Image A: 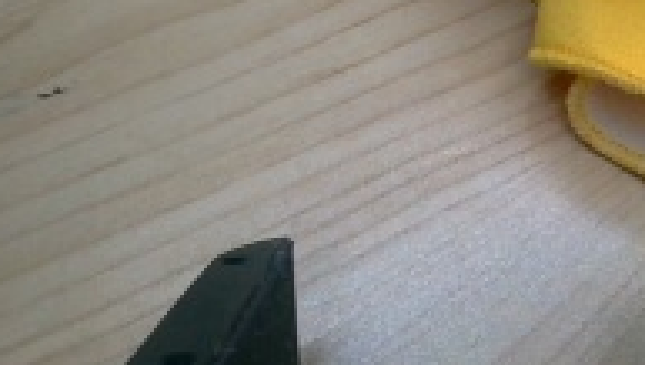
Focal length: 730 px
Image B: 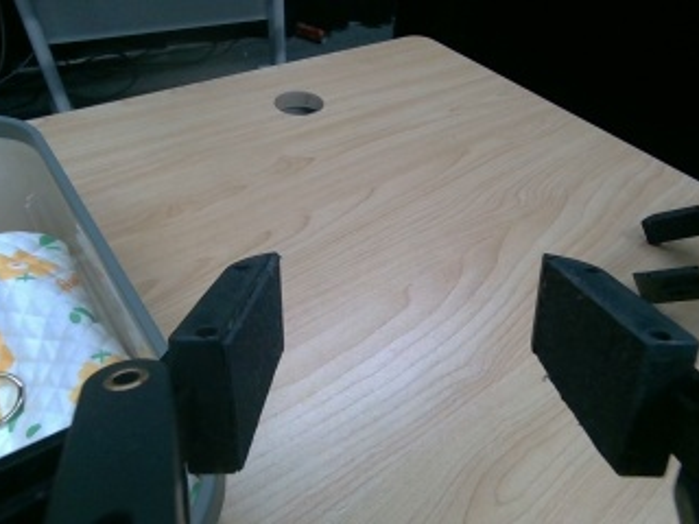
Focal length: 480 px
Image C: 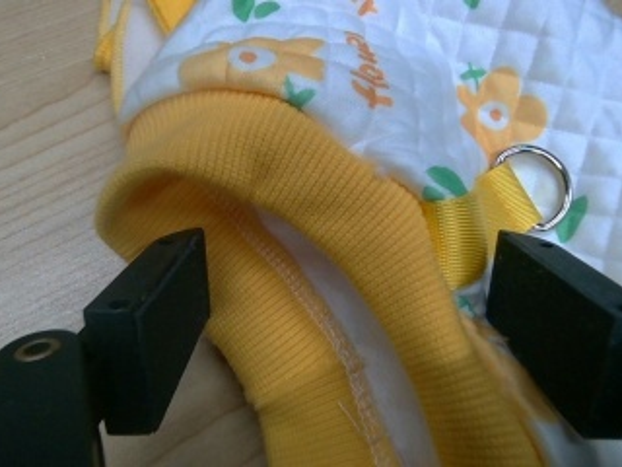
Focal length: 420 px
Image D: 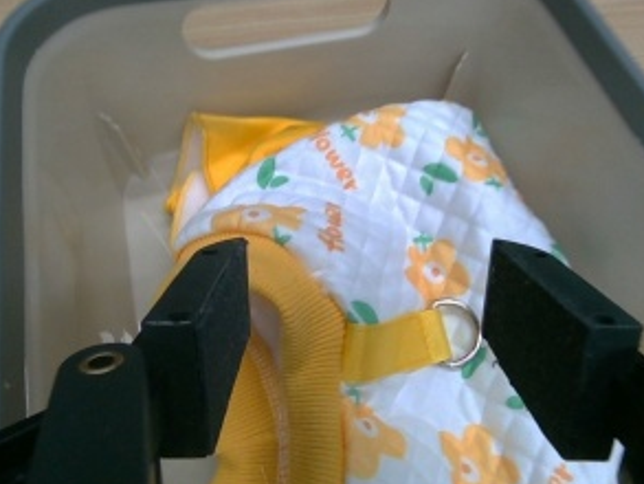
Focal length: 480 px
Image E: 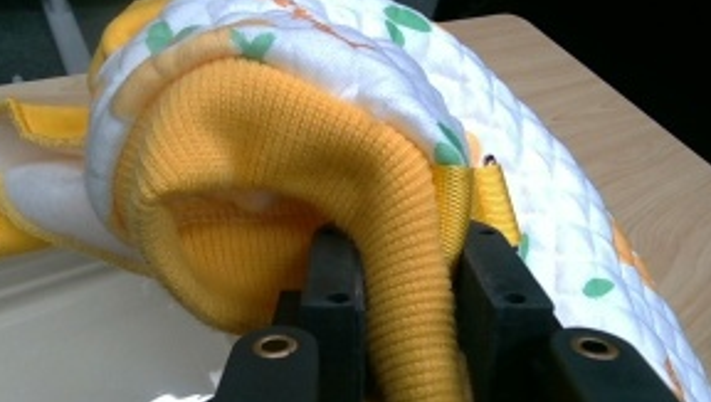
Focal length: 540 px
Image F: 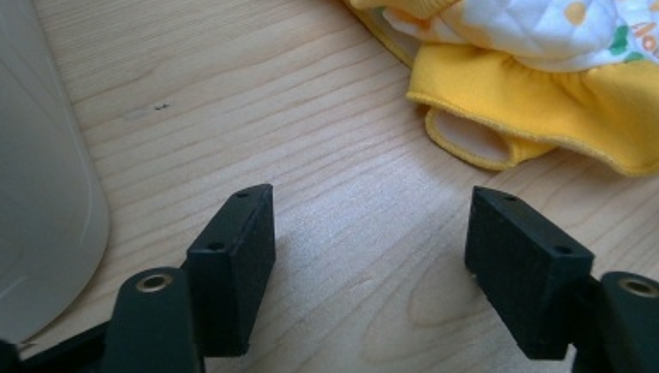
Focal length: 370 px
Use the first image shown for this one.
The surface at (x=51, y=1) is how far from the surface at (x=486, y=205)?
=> 10.0 cm
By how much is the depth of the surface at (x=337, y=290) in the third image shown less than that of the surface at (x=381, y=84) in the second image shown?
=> 43.8 cm
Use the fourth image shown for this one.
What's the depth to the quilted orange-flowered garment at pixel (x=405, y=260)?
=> 18.2 cm
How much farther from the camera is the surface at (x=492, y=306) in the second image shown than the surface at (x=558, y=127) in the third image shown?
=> 19.1 cm
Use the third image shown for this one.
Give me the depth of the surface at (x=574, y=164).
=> 11.2 cm
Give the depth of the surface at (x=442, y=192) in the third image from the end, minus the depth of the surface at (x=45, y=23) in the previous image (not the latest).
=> -128.7 cm
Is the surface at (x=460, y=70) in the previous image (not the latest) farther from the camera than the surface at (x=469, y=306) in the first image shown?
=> Yep
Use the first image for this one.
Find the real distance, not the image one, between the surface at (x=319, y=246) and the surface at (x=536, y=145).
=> 4.3 cm
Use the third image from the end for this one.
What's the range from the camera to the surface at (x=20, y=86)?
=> 14.5 cm
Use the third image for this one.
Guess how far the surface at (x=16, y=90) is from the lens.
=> 12.5 cm
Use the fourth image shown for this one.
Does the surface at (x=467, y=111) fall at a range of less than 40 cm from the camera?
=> Yep
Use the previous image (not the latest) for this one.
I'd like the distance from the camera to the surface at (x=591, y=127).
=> 52.0 cm
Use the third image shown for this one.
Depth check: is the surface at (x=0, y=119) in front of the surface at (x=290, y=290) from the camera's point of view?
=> Nope
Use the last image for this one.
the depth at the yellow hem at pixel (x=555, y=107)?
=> 11.9 cm
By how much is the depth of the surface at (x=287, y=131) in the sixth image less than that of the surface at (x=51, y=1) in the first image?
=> 2.9 cm
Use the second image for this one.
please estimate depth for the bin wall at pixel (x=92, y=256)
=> 21.7 cm
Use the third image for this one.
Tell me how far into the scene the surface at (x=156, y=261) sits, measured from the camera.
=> 7.1 cm
